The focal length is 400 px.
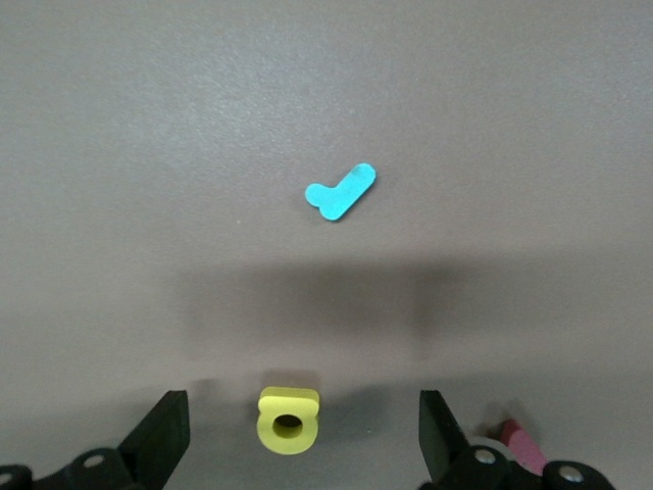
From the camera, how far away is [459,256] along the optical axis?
15.6 centimetres

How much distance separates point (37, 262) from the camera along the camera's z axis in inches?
6.13

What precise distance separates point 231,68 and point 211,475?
165mm

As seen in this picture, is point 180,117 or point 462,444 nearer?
point 462,444

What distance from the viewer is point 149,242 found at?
6.09 inches

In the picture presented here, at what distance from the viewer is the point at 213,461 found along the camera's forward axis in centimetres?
16.7

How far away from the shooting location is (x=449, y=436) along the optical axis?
0.382 ft

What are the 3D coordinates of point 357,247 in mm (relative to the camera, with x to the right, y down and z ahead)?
(11, -1, 155)

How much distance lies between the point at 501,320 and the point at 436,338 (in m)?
0.027

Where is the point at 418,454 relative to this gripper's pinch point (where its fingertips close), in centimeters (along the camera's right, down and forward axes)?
(4.8, 2.5, 0.2)

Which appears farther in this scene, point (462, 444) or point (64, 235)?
point (64, 235)

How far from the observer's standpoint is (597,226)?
155mm

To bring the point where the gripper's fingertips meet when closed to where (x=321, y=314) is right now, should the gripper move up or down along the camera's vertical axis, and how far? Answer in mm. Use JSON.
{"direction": "up", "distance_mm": 36}

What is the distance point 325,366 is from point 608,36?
16.6cm

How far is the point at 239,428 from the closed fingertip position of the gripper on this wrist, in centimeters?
3.0

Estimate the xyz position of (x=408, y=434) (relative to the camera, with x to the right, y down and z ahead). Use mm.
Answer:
(33, 78, 165)

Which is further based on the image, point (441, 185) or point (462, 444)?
point (441, 185)

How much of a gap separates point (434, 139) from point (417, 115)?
0.011m

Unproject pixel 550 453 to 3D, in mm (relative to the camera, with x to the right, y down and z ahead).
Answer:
(94, 87, 167)

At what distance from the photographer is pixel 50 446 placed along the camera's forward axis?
16.5 centimetres

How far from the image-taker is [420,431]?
0.476 ft

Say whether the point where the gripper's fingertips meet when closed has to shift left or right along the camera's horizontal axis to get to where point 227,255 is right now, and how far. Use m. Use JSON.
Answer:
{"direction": "left", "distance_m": 0.030}

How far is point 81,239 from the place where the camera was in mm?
154

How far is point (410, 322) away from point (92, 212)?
133 mm

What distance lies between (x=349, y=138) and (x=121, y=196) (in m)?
0.091
